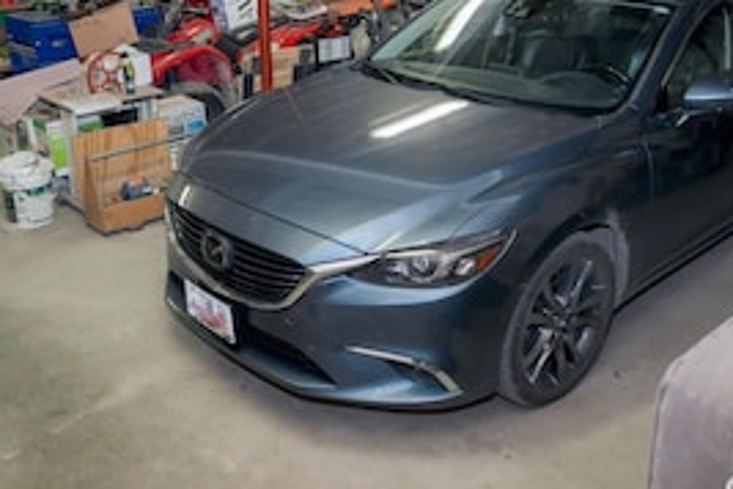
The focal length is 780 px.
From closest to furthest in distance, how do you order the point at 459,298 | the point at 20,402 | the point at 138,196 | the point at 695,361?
the point at 695,361
the point at 459,298
the point at 20,402
the point at 138,196

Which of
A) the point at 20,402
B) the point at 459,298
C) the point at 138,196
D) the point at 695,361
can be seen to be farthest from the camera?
the point at 138,196

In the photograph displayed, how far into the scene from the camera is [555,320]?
2652mm

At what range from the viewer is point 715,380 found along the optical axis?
1234mm

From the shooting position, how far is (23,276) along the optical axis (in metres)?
3.67

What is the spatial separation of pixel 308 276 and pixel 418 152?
570mm

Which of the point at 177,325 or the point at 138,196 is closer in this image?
the point at 177,325

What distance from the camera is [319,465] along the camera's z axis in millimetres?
2522

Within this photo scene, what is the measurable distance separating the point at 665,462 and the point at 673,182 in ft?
6.19

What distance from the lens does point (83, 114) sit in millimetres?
3993

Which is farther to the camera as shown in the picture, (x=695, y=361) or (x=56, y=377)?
(x=56, y=377)

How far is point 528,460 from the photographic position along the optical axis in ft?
8.42

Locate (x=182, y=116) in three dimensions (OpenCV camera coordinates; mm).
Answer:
(-1047, -730, 4317)

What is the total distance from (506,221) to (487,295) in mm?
227

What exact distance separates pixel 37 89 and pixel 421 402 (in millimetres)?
3546

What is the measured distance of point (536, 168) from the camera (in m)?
2.46

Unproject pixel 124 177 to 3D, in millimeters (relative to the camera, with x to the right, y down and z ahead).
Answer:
(-1311, -371, 4135)

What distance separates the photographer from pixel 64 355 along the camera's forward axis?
3.06 m

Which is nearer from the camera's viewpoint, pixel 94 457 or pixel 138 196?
pixel 94 457

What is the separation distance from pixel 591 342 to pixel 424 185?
36.8 inches

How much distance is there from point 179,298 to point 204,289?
0.76 ft

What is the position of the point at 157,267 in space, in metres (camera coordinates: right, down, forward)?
(-1.01, 0.10, 3.74)

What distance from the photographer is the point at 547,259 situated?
8.24 feet
